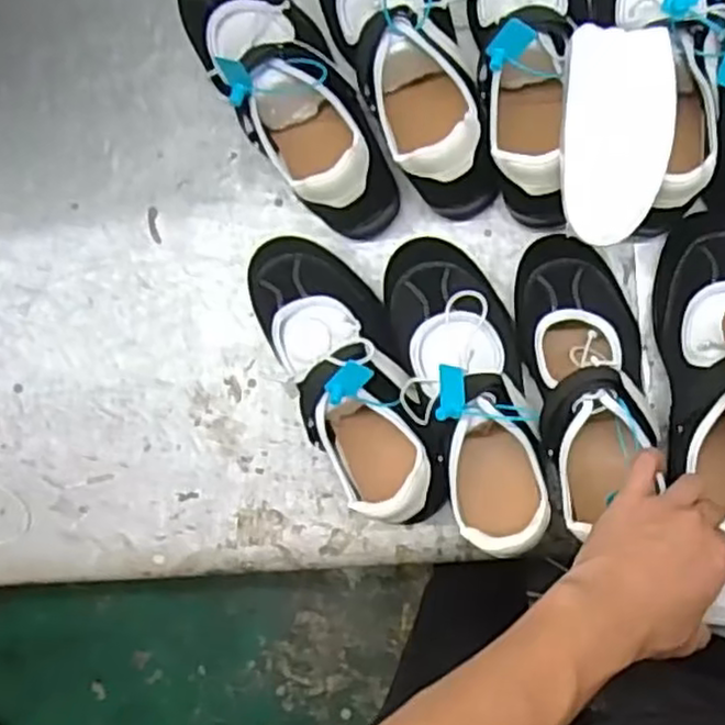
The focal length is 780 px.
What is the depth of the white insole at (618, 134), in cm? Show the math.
Edges: (617, 27), (607, 246)
Physical size across the line of sight ≈ 14.1 cm
Apparent size = √((617 - 607)² + (246 - 27)²) = 219 px
Distance = focal length · physical size / apparent size = 780 · 14.1 / 219 = 50.2 cm
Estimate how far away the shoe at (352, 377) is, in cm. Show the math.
Edges: (281, 237), (416, 523)
Physical size across the line of sight ≈ 24.3 cm
Apparent size = √((416 - 281)² + (523 - 237)²) = 316 px
Distance = focal length · physical size / apparent size = 780 · 24.3 / 316 = 60.0 cm
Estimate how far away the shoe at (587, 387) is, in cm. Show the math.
Edges: (539, 238), (602, 510)
Physical size across the line of sight ≈ 21.2 cm
Apparent size = √((602 - 539)² + (510 - 238)²) = 279 px
Distance = focal length · physical size / apparent size = 780 · 21.2 / 279 = 59.3 cm
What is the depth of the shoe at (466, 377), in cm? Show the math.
Edges: (430, 238), (507, 557)
Physical size across the line of sight ≈ 24.3 cm
Apparent size = √((507 - 430)² + (557 - 238)²) = 328 px
Distance = focal length · physical size / apparent size = 780 · 24.3 / 328 = 57.8 cm
